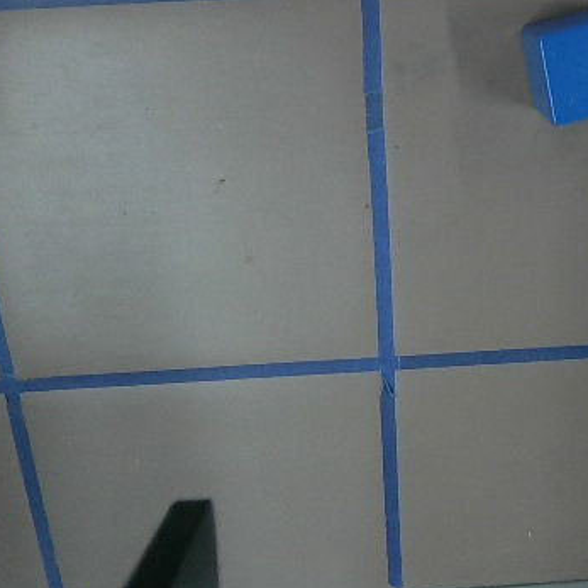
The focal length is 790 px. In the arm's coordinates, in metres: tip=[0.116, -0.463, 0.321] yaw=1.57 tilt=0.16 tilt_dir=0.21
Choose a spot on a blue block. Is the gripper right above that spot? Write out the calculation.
Blue block: pixel (582, 55)
Where the gripper would land: (393, 183)
Gap right in the picture ≈ 0.096 m
Gap up in the picture ≈ 0.076 m
Picture right, in the arm's axes = (cos(yaw), sin(yaw)) = (cos(1.57), sin(1.57)) = (0.001, 1.000)
Picture up, in the arm's axes = (-sin(yaw), cos(yaw)) = (-1.000, 0.001)
Move = gap right · picture right + gap up · picture up = 0.096 · (0.001, 1.000) + 0.076 · (-1.000, 0.001) = (-0.076, 0.096) m
Goal = tip + move = (0.116, -0.463) + (-0.076, 0.096) = (0.040, -0.367) m
Length of the move = √((-0.076)² + 0.096²) = 0.122 m
Lined up (within 0.02 m)? 0.122 ≥ 0.02, so no
